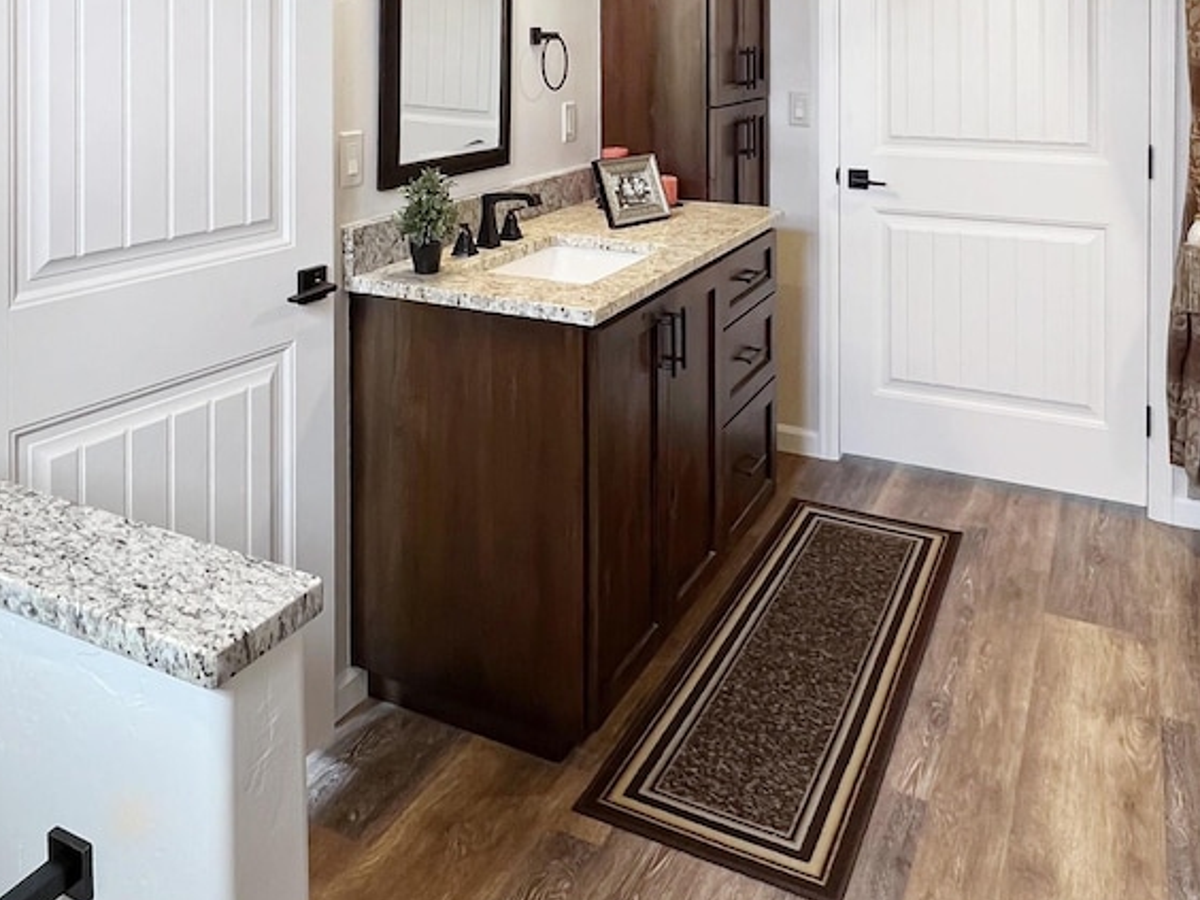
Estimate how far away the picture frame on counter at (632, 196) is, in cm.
328.3
